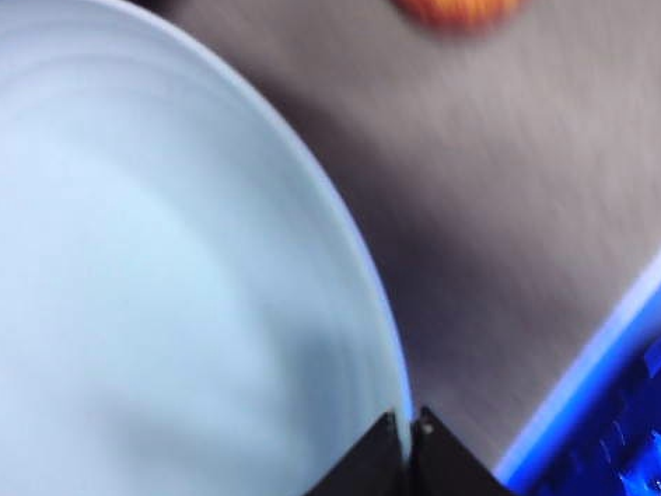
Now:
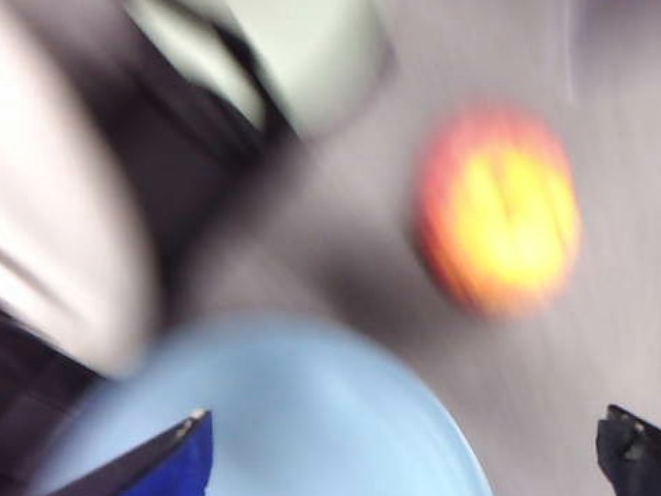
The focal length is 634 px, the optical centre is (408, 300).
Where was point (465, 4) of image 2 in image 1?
out of view
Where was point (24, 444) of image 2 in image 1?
hidden
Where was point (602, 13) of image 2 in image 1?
out of view
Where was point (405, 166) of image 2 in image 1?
out of view
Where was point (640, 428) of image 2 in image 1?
on the gripper
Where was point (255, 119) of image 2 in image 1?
out of view
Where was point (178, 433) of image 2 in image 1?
on the gripper
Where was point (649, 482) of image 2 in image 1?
on the gripper
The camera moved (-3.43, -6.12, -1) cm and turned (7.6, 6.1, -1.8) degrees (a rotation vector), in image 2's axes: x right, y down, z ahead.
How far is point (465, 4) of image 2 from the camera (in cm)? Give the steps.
Same point in image 1: out of view, so can't triangulate
Estimated depth ≈ 34.8 cm
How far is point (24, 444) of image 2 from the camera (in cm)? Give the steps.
Same point in image 1: hidden, so can't triangulate
Estimated depth ≈ 30.2 cm
